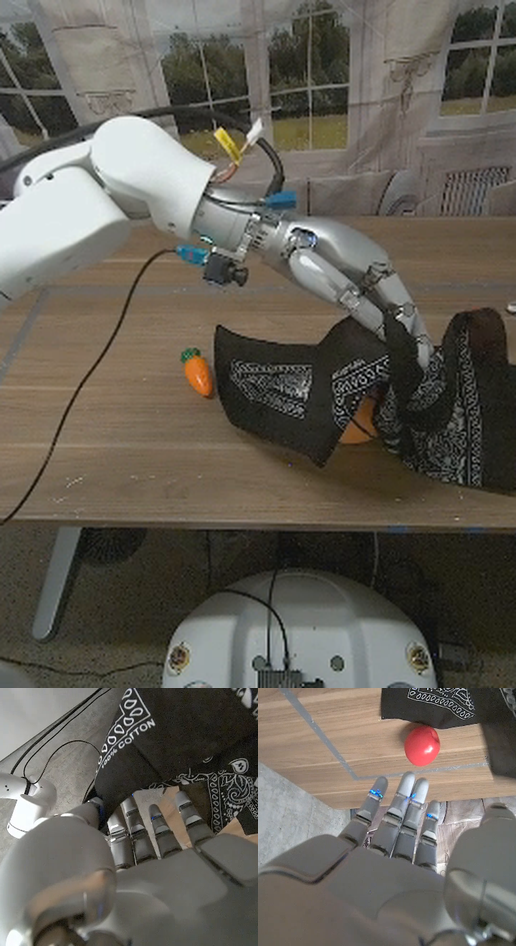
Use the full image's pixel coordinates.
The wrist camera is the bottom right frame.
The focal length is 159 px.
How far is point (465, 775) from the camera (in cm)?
55.2
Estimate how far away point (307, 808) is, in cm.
62.0
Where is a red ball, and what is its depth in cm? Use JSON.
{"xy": [421, 744], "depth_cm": 33.3}
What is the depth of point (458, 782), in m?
0.60
